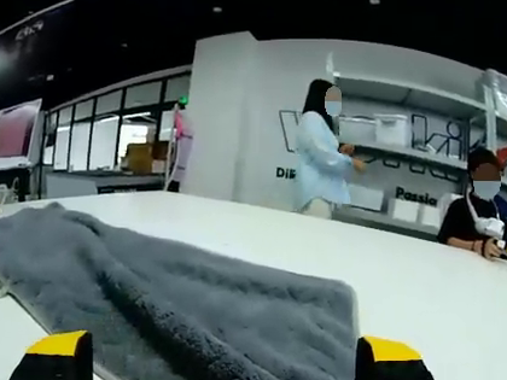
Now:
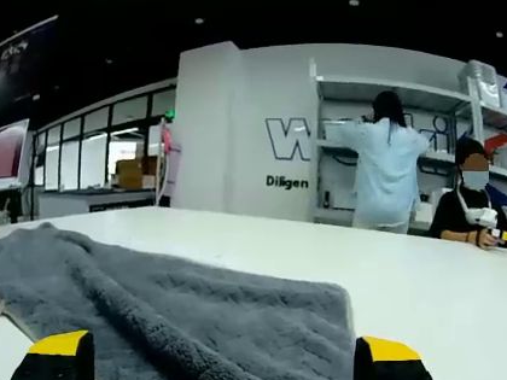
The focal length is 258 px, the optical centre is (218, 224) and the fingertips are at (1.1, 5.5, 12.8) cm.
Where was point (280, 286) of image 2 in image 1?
[288, 280]
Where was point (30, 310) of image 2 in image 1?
[36, 291]
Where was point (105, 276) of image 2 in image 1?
[114, 260]
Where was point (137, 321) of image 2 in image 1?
[146, 307]
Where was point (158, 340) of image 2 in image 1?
[168, 328]
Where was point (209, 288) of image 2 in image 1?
[218, 278]
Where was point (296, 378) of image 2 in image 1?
[301, 373]
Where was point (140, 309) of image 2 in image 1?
[150, 295]
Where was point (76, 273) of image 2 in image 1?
[84, 255]
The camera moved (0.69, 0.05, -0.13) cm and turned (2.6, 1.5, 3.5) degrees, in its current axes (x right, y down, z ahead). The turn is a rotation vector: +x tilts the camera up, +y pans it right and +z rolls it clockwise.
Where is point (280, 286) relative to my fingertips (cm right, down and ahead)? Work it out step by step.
Match in image 1: (288, 280)
Lens distortion: small
Corrected for the turn = (288, 280) rotated by (-2.6, -1.5, -3.5) degrees = (285, 288)
Shift in x = 285 - 280 = 5 px, too small to triangulate
Estimated depth ~ 30.4 cm
Right of the camera ~ 7.7 cm
Down from the camera ~ 7.7 cm
From the fingertips = (right, down, depth) - fingertips = (7.7, 7.7, 30.4) - (1.1, 5.5, 12.8) = (6.6, 2.2, 17.6) cm
Between the fingers? no
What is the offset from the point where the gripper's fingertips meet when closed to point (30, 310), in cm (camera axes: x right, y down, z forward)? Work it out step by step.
Match in image 1: (36, 291)
Lens distortion: too large to triangulate
Estimated depth ~ 19.2 cm
Right of the camera ~ -18.3 cm
Down from the camera ~ 8.4 cm
From the fingertips = (right, down, depth) - fingertips = (-18.3, 8.4, 19.2) - (1.1, 5.5, 12.8) = (-19.4, 2.9, 6.4) cm
Between the fingers? no
